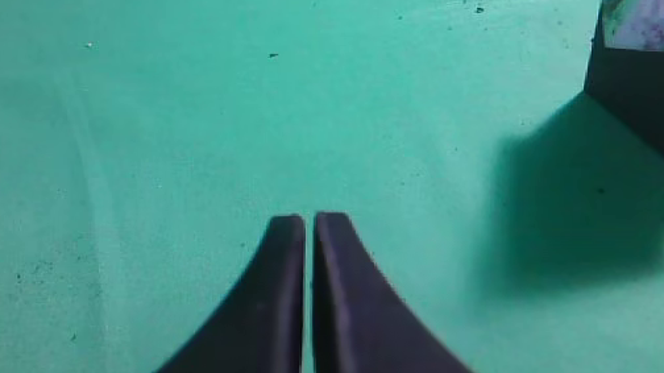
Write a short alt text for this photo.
Two dark gripper fingers above a speckled green surface, with part of a black box-like object at the edge.

Determine whether the spot at (662,99) is within 480 millimeters of the end-effector fingertips. Write 1 for yes and 0 for no.
1

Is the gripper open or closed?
Almost fully closed

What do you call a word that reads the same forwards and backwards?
It is called a palindrome.

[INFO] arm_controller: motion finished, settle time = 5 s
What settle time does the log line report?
5 s

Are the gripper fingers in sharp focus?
No, they are blurry

